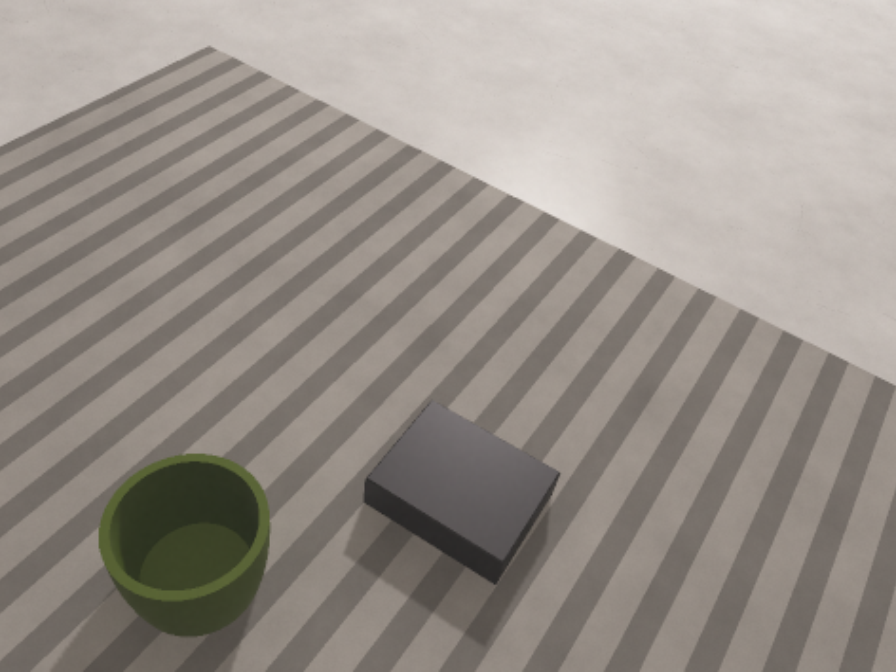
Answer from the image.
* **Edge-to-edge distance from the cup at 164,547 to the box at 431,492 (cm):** 4.8
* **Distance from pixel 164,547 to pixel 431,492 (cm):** 11.7
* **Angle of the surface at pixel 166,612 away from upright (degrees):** 3
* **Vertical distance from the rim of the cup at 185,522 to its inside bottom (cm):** 4.2
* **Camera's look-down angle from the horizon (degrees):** 47
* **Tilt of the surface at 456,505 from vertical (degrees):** 90
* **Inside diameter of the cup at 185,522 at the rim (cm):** 5.5
